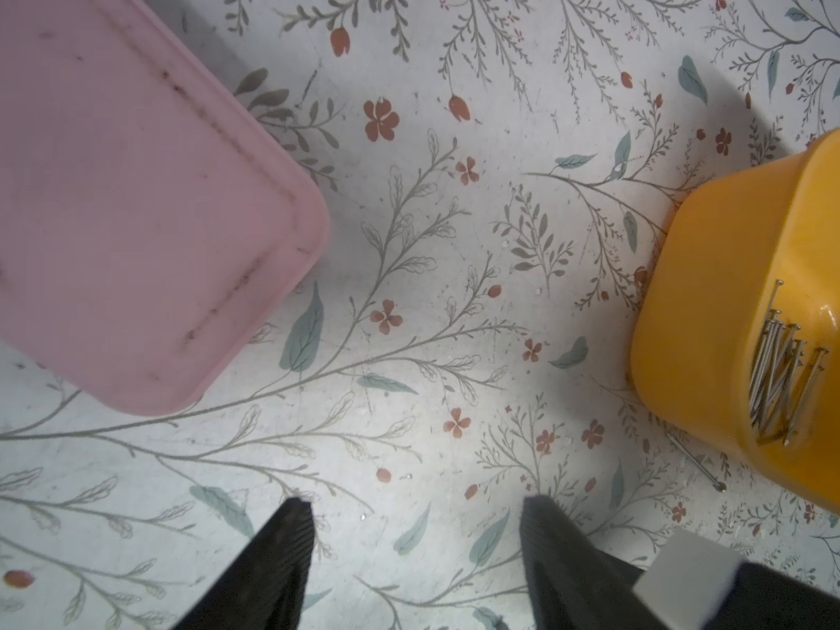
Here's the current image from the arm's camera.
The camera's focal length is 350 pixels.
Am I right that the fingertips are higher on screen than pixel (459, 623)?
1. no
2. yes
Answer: 2
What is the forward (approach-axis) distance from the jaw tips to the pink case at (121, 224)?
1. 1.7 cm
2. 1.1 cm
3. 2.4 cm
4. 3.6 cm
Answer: 4
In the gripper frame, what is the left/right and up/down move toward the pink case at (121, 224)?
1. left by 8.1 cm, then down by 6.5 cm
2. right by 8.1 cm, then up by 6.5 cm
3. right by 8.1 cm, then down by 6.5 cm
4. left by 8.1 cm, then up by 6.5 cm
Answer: 4
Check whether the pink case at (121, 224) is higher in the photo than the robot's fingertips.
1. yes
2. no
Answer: 1
